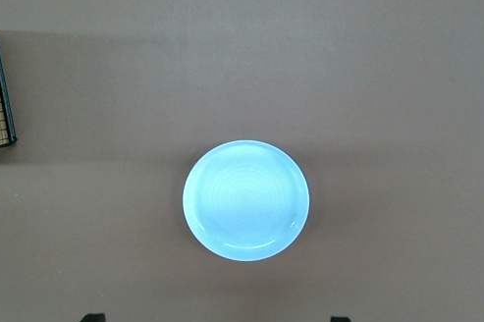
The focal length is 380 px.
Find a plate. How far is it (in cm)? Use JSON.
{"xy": [245, 190], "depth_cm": 56.6}
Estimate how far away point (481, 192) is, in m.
0.56
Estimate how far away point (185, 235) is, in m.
0.59
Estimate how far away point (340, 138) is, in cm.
54.8
